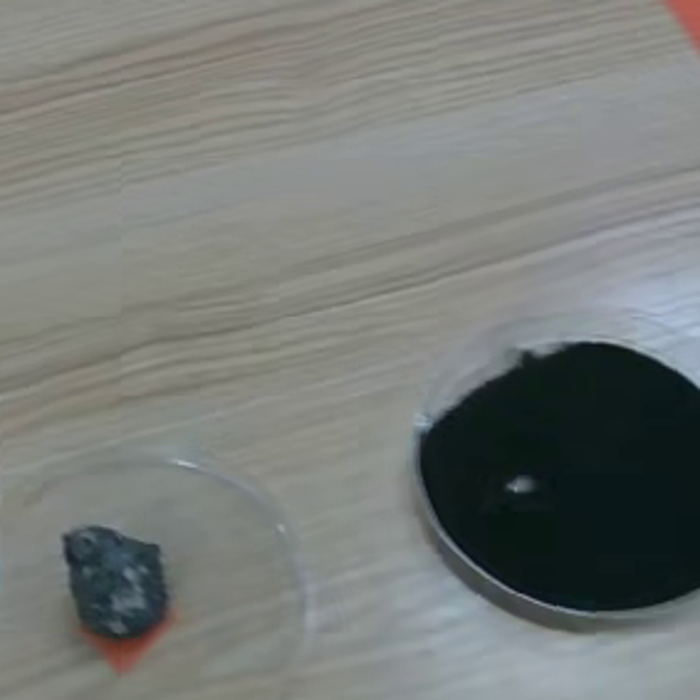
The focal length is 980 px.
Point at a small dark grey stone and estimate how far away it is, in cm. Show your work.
Position in the image: (115, 580)
Opposite edges: (107, 528), (130, 642)
Span in pixels = sqrt((130 - 107)^2 + (642 - 528)^2) = 116 px
Physical span ≈ 2.9 cm
Distance from the camera = focal length * physical span / span in pixels = 980 * 2.9 / 116 = 24.5 cm
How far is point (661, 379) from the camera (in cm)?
26.7
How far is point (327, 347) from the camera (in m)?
0.29
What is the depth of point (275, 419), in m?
0.28
